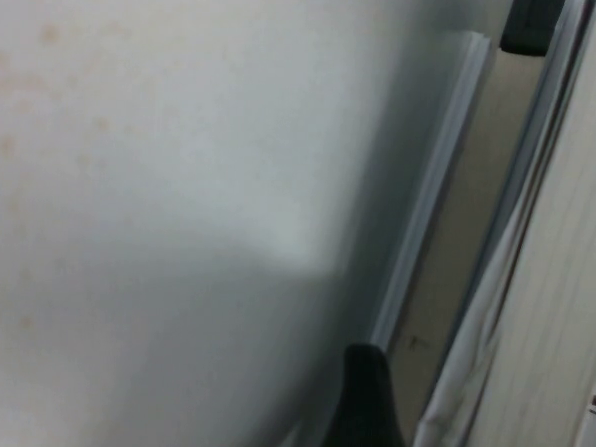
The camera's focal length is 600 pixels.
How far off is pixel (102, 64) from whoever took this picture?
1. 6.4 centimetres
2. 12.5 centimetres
1
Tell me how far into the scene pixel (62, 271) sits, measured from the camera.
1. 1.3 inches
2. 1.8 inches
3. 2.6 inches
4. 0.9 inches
3
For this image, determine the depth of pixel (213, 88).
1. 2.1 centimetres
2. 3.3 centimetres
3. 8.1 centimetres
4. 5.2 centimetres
3
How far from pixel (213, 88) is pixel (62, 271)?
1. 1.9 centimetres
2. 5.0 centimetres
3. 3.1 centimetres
3
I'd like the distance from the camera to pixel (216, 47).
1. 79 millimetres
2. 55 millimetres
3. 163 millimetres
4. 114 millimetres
1
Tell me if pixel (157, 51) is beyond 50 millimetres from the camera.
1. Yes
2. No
1
